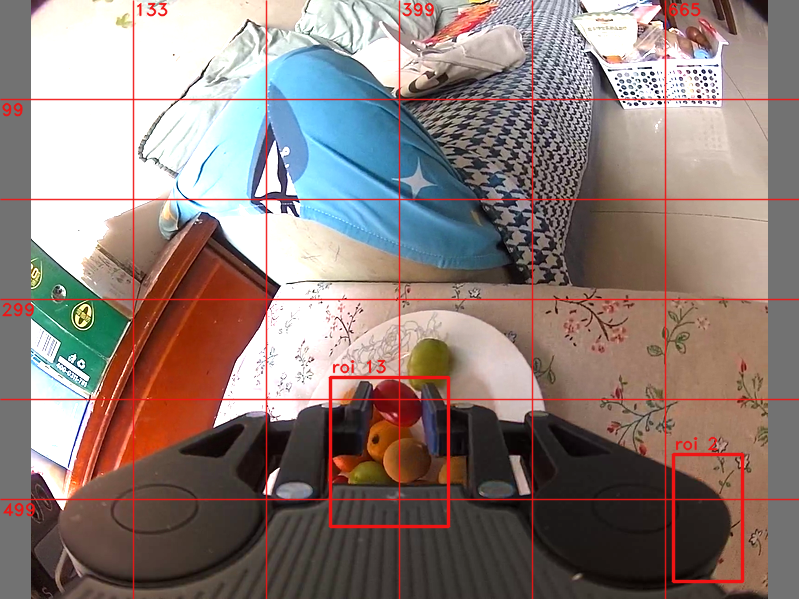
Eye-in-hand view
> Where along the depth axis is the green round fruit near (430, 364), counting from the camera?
Around 21.8 cm.
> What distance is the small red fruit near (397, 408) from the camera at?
It's roughly 12.9 cm from the lens.
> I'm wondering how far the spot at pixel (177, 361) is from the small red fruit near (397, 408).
It's about 37.4 cm.
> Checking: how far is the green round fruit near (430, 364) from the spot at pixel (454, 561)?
It's about 17.8 cm.
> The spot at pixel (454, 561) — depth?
Looks like 4.0 cm.
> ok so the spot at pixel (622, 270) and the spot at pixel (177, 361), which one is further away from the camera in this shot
It would be the spot at pixel (622, 270).
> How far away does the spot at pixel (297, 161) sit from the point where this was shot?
21.3 cm or so.
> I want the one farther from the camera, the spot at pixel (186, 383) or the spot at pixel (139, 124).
I'd go with the spot at pixel (139, 124).
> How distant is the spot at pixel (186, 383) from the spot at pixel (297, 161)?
It's about 33.4 cm.
